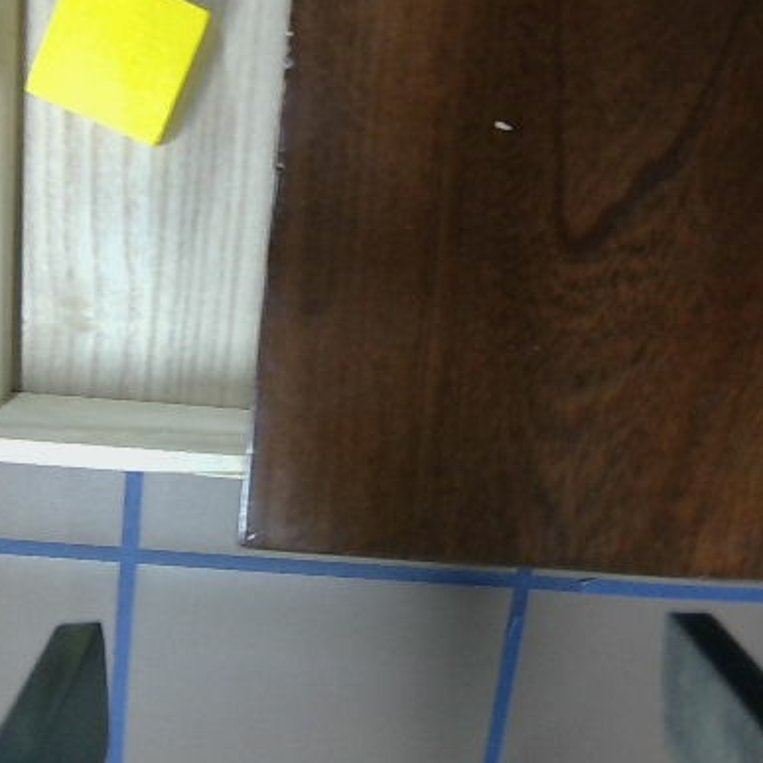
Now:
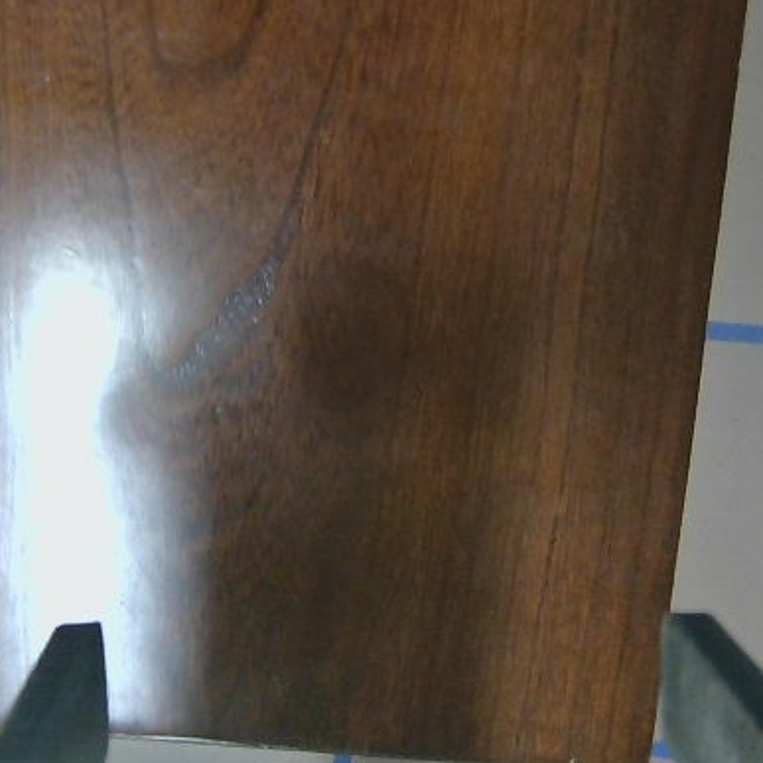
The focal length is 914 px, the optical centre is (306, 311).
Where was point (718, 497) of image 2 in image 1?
out of view
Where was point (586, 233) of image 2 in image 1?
out of view
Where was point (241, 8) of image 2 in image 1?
out of view
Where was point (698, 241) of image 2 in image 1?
out of view
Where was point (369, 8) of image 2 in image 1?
out of view
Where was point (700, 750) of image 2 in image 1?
on the gripper
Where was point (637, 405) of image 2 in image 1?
out of view
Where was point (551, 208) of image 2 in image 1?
out of view
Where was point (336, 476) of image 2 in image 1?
[715, 336]
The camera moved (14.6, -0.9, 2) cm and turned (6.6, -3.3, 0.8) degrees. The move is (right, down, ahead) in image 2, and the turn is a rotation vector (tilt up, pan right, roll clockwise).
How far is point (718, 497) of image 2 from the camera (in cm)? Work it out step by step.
In image 1: out of view, so can't triangulate
Estimated depth: about 49.6 cm
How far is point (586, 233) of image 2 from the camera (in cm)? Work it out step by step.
In image 1: out of view, so can't triangulate
Estimated depth: about 26.4 cm
